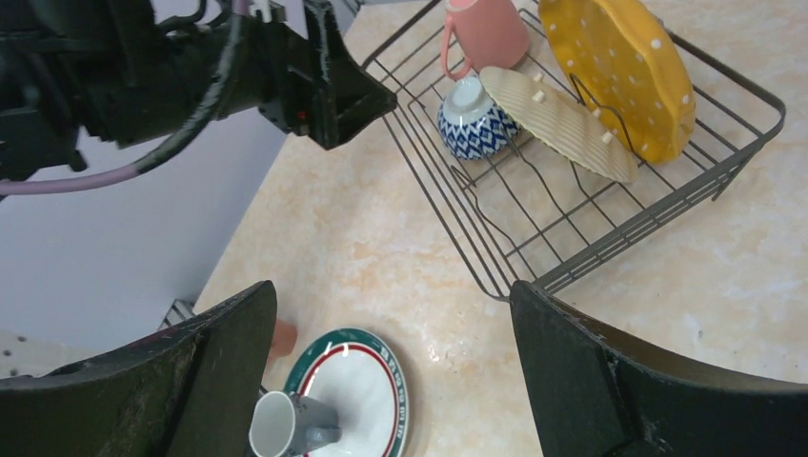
<question>Which vertical rule-of-thirds line is the dotted plate @ (x=613, y=47) farther from: right or left?</question>
<answer>left</answer>
<question>Rotating the image by a half turn, which half holds the rack @ (x=539, y=219), right or left?</question>
<answer>left</answer>
